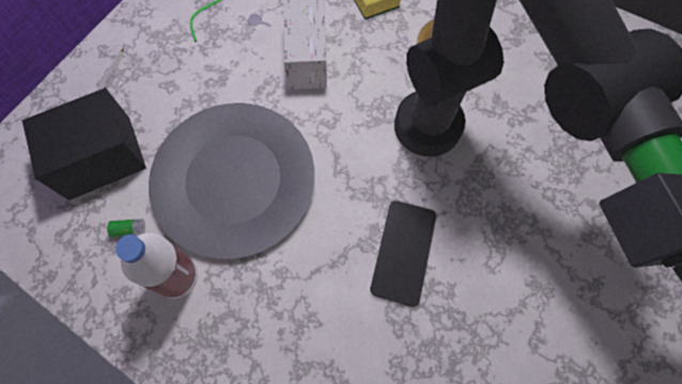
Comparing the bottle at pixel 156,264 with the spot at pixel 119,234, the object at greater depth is the spot at pixel 119,234.
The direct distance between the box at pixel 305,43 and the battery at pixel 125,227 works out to 0.398 metres.
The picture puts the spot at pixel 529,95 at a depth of 0.813 metres.
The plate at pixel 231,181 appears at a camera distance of 0.743 metres.
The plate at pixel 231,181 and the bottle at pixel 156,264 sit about 0.221 metres from each other.
